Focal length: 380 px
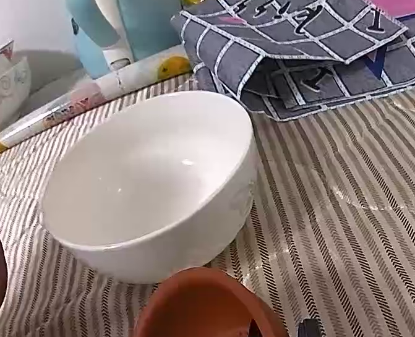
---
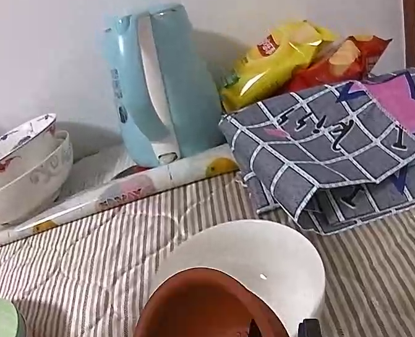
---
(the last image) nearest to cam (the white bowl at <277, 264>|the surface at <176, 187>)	The white bowl at <277, 264>
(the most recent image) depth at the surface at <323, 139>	39.4 cm
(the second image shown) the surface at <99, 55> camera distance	57.9 cm
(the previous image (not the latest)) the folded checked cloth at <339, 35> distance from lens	31.3 cm
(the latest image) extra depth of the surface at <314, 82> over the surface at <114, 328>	16.0 cm
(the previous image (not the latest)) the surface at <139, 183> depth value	24.4 cm
